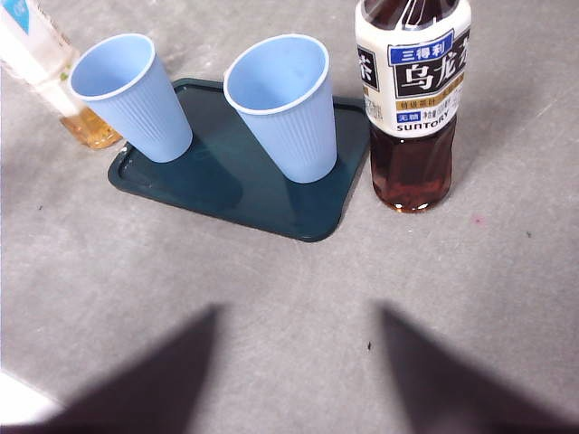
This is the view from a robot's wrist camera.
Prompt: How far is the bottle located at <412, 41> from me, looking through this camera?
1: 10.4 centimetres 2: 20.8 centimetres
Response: 2

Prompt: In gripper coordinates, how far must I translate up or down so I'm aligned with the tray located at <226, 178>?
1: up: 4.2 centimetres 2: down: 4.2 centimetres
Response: 2

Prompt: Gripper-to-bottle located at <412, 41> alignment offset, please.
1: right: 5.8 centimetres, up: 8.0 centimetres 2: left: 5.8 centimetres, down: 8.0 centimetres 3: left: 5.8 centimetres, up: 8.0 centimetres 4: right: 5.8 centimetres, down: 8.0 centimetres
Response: 1

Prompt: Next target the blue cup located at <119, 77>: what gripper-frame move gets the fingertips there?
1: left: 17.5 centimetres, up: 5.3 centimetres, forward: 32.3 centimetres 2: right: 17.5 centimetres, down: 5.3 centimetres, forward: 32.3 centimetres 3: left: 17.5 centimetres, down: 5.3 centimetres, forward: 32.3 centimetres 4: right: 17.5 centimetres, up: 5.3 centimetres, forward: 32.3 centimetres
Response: 1

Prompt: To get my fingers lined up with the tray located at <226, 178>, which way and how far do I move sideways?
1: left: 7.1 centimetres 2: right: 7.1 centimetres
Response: 1

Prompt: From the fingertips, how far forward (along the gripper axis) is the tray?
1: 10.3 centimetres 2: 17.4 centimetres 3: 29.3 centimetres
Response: 3

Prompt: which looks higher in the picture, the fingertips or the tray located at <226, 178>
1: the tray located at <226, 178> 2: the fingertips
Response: 1

